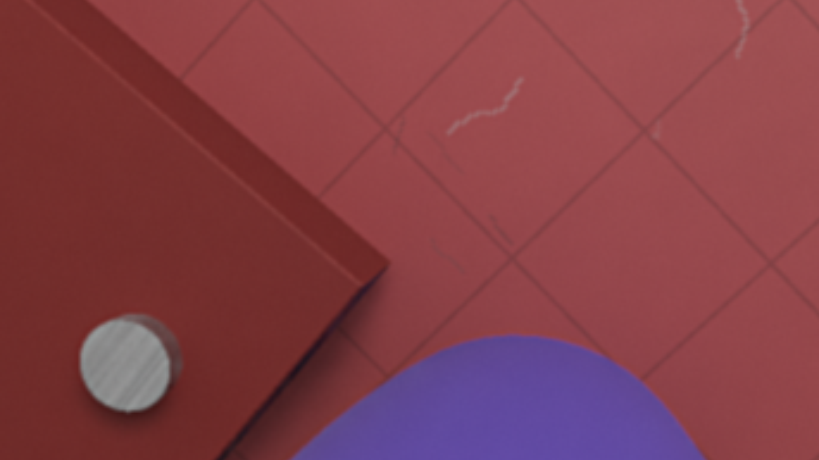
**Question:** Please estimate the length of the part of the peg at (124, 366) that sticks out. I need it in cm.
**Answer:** 0.7

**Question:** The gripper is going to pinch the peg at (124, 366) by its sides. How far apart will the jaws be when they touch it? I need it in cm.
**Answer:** 1.8

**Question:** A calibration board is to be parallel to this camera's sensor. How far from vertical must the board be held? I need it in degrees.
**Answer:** 78

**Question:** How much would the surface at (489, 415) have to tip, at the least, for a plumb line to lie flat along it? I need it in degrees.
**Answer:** 2

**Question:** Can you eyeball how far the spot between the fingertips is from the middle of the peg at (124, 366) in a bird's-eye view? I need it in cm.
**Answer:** 4.7

